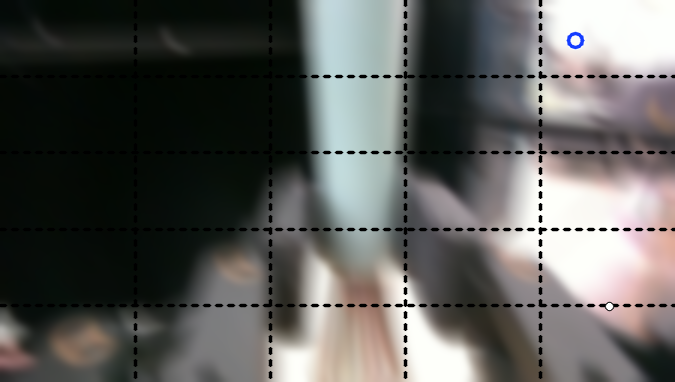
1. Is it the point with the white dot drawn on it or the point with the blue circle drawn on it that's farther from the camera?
point with the blue circle drawn on it
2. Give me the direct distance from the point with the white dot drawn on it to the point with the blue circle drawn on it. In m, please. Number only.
3.493
